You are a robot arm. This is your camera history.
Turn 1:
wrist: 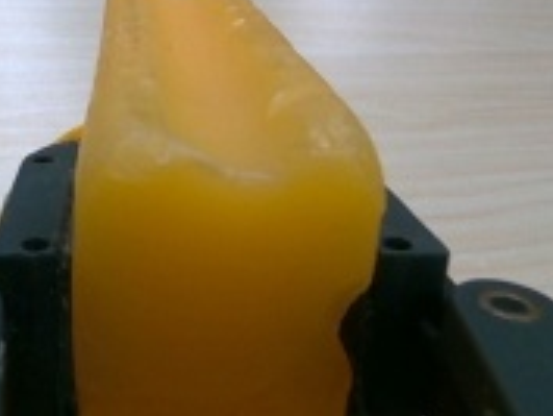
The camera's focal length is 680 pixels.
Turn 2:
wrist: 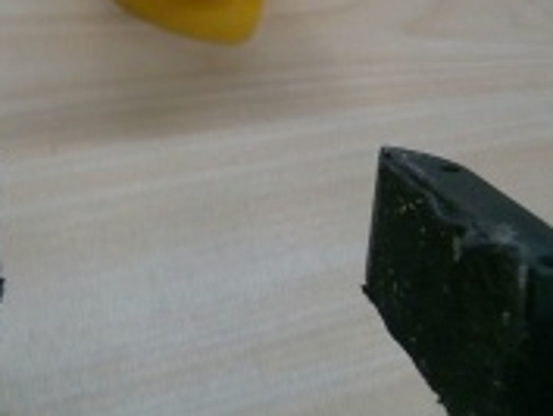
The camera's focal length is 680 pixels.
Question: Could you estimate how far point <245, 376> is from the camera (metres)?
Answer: It's about 0.153m away.

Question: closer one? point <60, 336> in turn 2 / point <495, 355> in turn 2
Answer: Point <495, 355> in turn 2 sits closer.

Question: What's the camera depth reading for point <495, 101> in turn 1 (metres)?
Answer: Approximately 0.354m.

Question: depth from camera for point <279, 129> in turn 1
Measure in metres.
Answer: Depth: 0.076m.

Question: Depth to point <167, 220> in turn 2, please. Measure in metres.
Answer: The camera is 0.166m from point <167, 220> in turn 2.

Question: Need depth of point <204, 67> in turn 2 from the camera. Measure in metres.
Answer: About 0.201m from the camera.

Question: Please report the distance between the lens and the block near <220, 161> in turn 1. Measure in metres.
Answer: 0.068m.

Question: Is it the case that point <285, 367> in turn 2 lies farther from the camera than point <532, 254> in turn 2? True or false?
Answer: True

